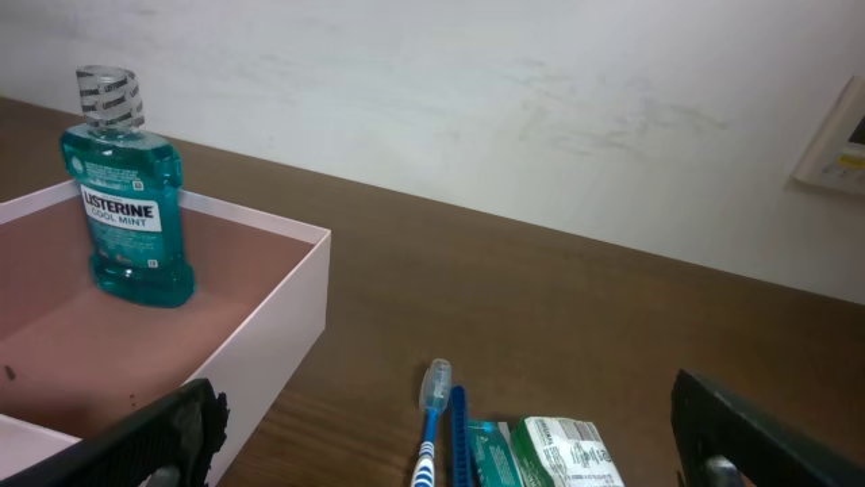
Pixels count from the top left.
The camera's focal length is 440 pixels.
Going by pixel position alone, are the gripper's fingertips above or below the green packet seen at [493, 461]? above
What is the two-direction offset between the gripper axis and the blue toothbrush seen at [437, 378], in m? 0.005 to the right and 0.145 down
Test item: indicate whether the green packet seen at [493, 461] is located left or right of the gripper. right
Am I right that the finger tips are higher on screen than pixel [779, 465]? yes
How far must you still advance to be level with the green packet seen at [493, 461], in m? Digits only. 0.116
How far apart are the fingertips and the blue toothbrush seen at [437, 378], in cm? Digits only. 22.4
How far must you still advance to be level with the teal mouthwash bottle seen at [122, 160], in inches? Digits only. 8.2
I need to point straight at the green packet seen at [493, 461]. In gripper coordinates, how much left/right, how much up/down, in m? 0.039 to the right and 0.163 down
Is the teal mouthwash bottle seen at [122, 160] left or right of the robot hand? left
